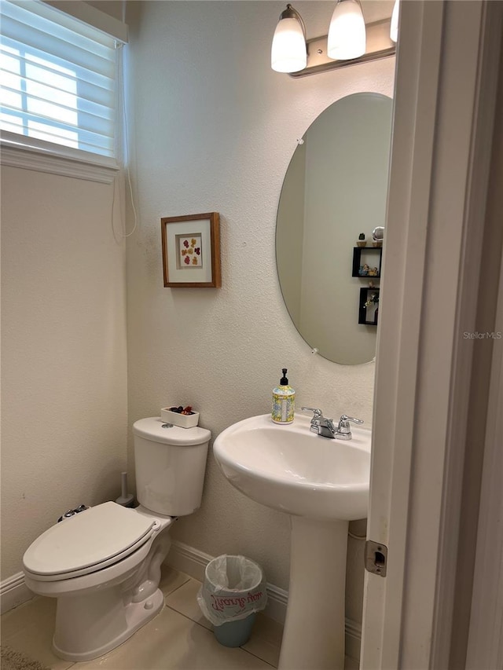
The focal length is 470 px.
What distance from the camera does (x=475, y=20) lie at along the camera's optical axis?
56 centimetres

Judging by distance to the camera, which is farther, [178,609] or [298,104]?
[178,609]

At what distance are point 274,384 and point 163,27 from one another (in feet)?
5.07

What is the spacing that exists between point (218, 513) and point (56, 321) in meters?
1.06

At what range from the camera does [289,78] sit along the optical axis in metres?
1.61

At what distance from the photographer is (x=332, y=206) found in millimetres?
1585

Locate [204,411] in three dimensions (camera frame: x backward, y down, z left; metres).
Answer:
(-2.00, 0.33, 0.20)

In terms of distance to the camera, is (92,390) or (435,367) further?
(92,390)

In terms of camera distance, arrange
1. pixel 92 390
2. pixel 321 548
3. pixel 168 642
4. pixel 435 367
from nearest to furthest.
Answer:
pixel 435 367 < pixel 321 548 < pixel 168 642 < pixel 92 390

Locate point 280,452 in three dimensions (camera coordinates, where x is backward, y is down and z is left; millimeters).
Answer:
(-1594, 400, -97)

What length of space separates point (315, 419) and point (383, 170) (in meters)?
0.83

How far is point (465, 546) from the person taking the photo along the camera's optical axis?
68cm

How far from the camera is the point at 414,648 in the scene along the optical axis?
66 centimetres

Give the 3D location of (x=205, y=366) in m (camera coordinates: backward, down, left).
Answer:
(-1.97, 0.13, 0.19)

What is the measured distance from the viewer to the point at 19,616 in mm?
1851

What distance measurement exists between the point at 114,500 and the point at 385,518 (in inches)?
73.7

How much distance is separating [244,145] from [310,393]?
95cm

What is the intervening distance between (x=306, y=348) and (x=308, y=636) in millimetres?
920

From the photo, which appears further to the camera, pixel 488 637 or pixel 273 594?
pixel 273 594

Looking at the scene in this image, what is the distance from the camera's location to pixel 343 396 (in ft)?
5.25

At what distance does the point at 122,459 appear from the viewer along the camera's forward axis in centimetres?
230

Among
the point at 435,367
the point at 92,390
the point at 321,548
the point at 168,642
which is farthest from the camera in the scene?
the point at 92,390

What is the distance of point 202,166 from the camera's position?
1.88m
